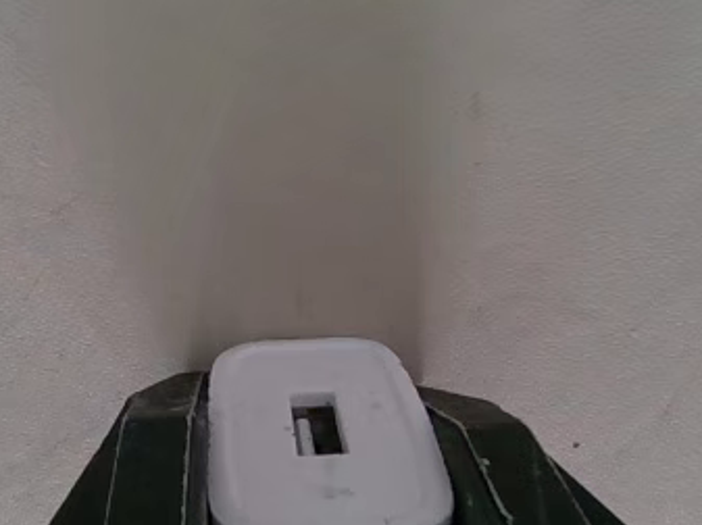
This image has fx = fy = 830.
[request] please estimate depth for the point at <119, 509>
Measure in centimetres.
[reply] approx. 6.8 cm
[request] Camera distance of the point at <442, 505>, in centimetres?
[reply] approx. 7.3 cm
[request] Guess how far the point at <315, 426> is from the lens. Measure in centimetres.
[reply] approx. 8.2 cm
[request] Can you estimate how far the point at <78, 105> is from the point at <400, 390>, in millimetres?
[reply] approx. 45 mm
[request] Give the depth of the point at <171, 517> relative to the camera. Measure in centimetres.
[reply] approx. 6.7 cm
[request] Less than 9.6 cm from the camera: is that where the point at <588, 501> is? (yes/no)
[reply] yes
